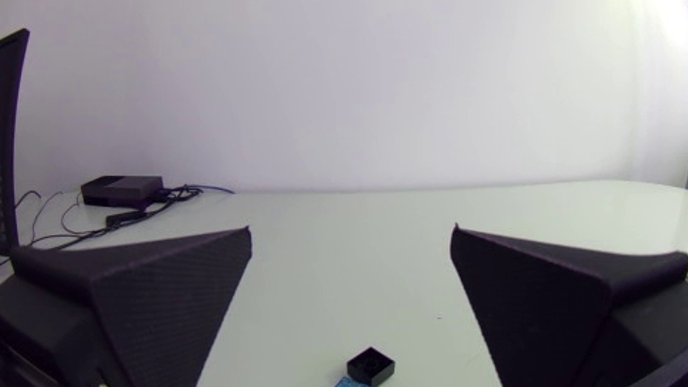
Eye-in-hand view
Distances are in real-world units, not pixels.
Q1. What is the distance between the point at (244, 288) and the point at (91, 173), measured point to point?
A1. 82.6 cm

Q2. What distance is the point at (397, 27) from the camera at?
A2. 68.1 cm

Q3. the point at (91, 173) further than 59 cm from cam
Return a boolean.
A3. true

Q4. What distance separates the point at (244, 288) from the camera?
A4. 42.2 cm

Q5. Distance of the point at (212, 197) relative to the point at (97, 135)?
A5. 47.0 cm

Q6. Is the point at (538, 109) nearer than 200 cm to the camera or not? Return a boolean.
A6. true

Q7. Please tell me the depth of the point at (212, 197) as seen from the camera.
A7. 78.5 cm

